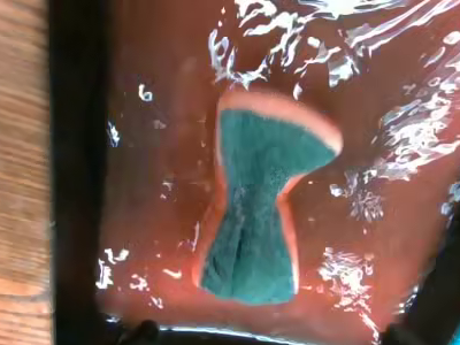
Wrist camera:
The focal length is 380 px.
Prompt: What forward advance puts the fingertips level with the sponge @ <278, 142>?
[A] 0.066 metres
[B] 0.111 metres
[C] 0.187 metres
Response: A

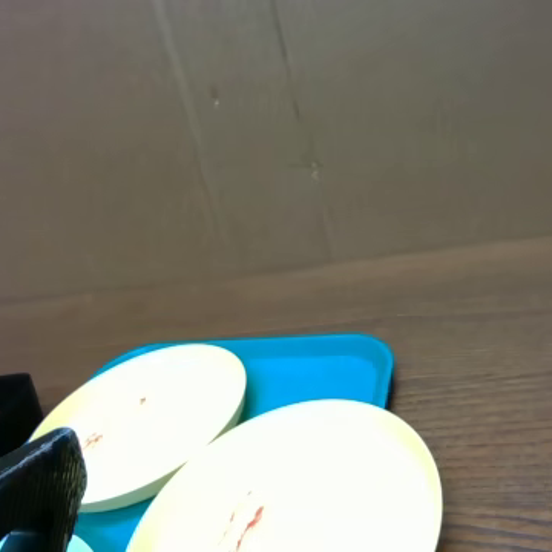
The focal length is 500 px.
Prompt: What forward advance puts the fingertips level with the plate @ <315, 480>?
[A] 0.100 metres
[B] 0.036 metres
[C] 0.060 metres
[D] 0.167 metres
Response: D

